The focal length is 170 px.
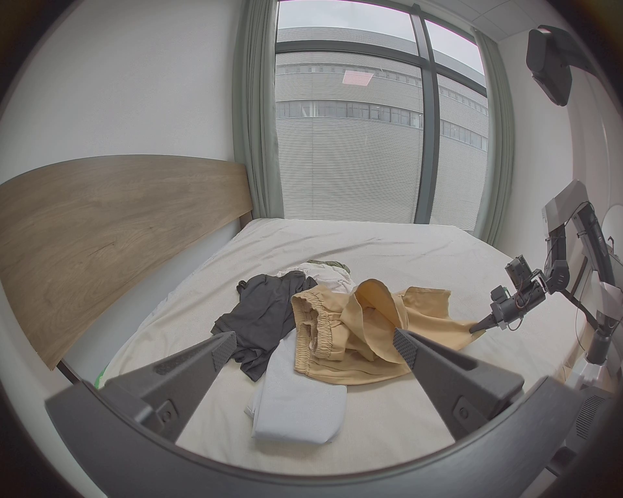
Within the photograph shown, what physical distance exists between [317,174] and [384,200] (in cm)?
68.4

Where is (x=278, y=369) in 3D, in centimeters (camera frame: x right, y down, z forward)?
(-6.2, 22.9, 27.4)

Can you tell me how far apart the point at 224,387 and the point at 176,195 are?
0.691 meters

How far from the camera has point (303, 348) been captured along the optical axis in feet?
1.031

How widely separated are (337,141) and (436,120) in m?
0.955

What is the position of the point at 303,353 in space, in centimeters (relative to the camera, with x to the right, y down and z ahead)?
(-1.5, 21.1, 30.4)

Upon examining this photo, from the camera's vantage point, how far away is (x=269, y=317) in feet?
1.269

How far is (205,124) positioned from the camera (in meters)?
0.750

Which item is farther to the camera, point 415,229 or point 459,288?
point 415,229

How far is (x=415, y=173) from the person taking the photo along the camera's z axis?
54.58 inches

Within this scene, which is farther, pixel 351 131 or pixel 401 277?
pixel 351 131

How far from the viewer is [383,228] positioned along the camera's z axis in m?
1.206

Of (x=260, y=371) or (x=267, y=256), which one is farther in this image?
(x=267, y=256)

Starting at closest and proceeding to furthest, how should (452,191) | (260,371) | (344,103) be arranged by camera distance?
(260,371) → (344,103) → (452,191)

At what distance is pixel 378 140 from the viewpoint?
1291 millimetres

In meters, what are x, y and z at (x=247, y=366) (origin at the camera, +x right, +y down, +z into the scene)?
(-0.128, 0.235, 0.282)

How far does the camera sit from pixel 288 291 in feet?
1.591

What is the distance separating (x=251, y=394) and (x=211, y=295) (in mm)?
360

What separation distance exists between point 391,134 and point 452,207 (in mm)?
966

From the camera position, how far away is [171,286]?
550mm

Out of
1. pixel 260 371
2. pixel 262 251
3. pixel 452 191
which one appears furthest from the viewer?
pixel 452 191

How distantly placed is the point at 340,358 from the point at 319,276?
27.9cm

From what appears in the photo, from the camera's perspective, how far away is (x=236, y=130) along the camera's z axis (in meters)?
1.112
